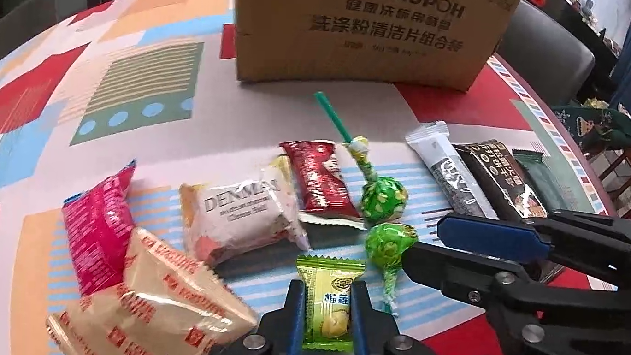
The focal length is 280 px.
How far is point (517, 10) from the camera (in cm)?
48.5
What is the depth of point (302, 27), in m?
0.163
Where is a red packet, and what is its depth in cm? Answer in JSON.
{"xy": [319, 180], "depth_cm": 13.9}
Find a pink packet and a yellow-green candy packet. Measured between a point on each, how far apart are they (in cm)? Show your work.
Pink packet: pixel (100, 223), depth ≈ 9.7 cm
Yellow-green candy packet: pixel (331, 301), depth ≈ 11.6 cm
Difference in the image plane ≈ 10.8 cm
Depth difference = 11.6 - 9.7 = 1.9 cm
Distance = sqrt(difference in the image plane^2 + depth difference^2) = sqrt(10.8^2 + 1.9^2) = 11.0 cm
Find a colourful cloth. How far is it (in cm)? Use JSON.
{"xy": [146, 98], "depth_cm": 17.6}
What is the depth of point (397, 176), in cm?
17.4
